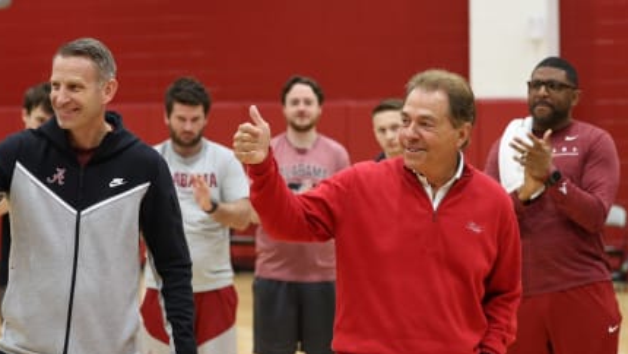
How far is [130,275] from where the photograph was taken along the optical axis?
394 cm

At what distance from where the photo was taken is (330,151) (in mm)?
7146

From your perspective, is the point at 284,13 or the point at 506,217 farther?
the point at 284,13

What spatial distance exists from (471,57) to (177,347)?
418 inches

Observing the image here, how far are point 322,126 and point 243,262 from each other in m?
2.21

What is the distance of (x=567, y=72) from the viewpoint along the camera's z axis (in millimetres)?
5191

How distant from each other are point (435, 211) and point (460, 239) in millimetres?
119

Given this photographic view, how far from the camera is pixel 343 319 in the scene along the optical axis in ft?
12.7

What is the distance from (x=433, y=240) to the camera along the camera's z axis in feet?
12.4

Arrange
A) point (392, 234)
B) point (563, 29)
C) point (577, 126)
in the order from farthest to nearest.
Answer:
point (563, 29) > point (577, 126) > point (392, 234)

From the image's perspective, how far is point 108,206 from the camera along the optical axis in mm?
3872

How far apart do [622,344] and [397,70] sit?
227 inches

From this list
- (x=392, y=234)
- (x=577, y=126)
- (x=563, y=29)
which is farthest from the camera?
(x=563, y=29)

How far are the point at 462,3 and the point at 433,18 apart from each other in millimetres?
404

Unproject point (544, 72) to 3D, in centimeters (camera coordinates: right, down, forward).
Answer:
(100, -46, 519)

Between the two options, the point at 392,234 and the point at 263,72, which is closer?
the point at 392,234

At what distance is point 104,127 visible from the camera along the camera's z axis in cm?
400

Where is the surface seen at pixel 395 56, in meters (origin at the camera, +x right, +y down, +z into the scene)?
(1.01, -1.51, 14.92)

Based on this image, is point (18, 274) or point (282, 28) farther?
point (282, 28)

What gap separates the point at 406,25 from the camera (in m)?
14.9

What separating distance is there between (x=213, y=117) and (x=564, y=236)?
10.5 meters

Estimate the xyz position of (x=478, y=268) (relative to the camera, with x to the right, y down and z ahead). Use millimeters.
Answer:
(526, 292, 3823)

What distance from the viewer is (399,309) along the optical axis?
3761 millimetres
